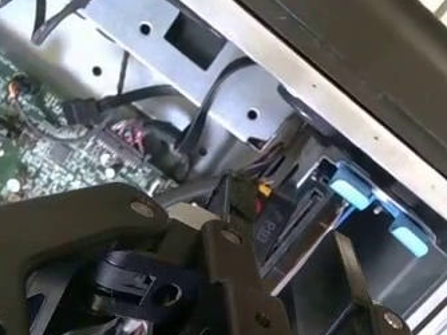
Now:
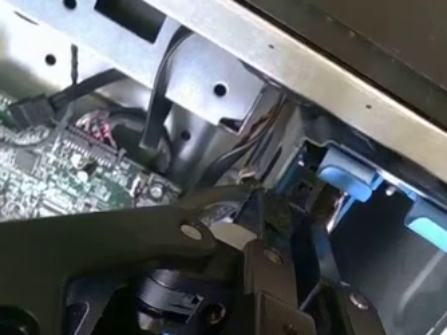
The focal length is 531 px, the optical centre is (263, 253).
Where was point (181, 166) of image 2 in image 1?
[194, 177]
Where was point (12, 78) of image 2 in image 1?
[62, 81]
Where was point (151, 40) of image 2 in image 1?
[204, 68]
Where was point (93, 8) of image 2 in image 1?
[162, 37]
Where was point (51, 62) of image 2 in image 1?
[97, 73]
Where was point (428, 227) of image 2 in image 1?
[407, 234]
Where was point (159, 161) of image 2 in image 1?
[177, 170]
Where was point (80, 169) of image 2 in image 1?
[108, 167]
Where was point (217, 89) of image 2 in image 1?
[250, 113]
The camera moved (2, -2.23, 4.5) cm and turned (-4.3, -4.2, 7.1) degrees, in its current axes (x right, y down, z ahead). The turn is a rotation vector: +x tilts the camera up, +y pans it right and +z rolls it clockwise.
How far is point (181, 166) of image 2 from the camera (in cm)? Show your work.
Match in image 1: (194, 177)
Lens distortion: small
Corrected for the turn = (194, 177) rotated by (4.3, 4.2, -7.1) degrees = (221, 143)
Disparity in x = 221 - 181 = 40 px
Pixels from centre = 221 - 263 = -42 px
Depth = (focal length * move right - pixels from centre * move ahead) / disparity = (531 * 2 - (-42) * 4.5) / 40 = (1062 - (-189)) / 40 = 1251 / 40 = 31.3 cm
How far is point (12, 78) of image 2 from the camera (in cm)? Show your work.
Match in image 1: (62, 81)
Lens distortion: small
Corrected for the turn = (62, 81) rotated by (4.3, 4.2, -7.1) degrees = (79, 65)
Disparity in x = 79 - 12 = 67 px
Pixels from centre = 79 - 263 = -184 px
Depth = (focal length * move right - pixels from centre * move ahead) / disparity = (531 * 2 - (-184) * 4.5) / 67 = (1062 - (-828)) / 67 = 1890 / 67 = 28.2 cm
